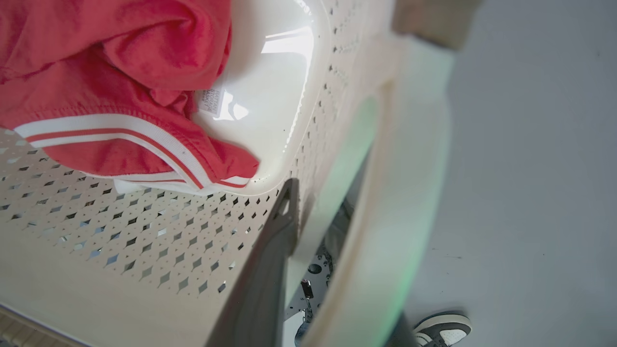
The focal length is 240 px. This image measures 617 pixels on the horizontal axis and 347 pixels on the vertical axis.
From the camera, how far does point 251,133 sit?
227 millimetres
